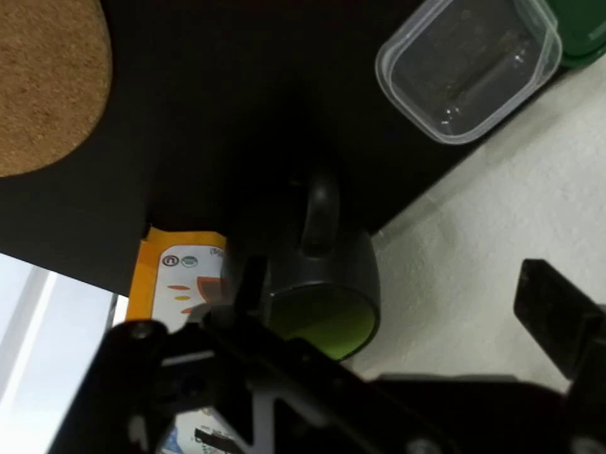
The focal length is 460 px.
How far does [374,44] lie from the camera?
0.932 feet

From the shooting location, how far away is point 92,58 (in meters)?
0.26

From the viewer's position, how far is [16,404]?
2.520ft

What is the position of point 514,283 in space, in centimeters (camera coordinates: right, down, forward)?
(14.6, 3.9, 31.9)

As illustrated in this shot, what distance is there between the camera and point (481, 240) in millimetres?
346

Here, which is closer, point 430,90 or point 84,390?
point 84,390

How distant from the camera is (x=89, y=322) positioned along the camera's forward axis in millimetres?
908

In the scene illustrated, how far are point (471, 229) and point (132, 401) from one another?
1.032 feet

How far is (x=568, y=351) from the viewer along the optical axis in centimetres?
13.0

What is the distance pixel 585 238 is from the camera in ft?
0.95

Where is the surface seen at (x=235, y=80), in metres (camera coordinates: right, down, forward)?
(-0.042, -0.091, 0.289)

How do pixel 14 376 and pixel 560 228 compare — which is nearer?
pixel 560 228

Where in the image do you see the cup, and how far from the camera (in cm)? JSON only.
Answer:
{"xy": [343, 268], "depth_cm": 27.8}

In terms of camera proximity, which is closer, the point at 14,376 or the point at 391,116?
the point at 391,116

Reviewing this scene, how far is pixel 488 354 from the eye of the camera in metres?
0.32

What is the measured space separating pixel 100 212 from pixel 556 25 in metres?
0.33

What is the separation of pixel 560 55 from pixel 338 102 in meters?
0.15

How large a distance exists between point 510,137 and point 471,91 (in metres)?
0.06
